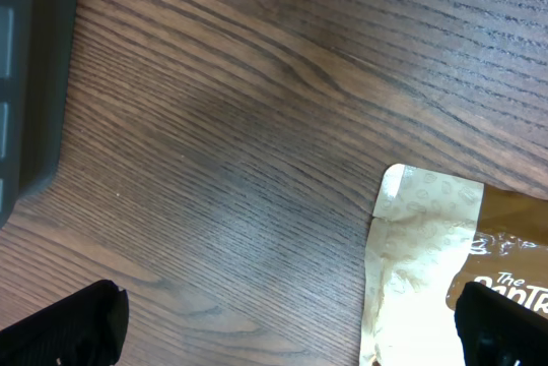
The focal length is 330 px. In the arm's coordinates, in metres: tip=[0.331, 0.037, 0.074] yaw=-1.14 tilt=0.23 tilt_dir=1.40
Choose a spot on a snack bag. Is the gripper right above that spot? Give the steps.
Snack bag: pixel (460, 232)
Going straight down, the gripper lands at: (309, 200)
Error right in the image: about 0.073 m
Error up in the image: about -0.008 m
Image right, in the arm's axes = (cos(yaw), sin(yaw)) = (cos(-1.14), sin(-1.14)) = (0.418, -0.909)
Image up, in the arm's axes = (-sin(yaw), cos(yaw)) = (0.909, 0.418)
Move = error right * image right + error up * image up = 0.073 * (0.418, -0.909) + (-0.008) * (0.909, 0.418) = (0.023, -0.070) m
New position = tip + move = (0.331, 0.037) + (0.023, -0.070) = (0.354, -0.033) m
Distance to move = sqrt(0.023^2 + (-0.070)^2) = 0.074 m
Lined up (within 0.02 m)? 0.074 >= 0.02, so no
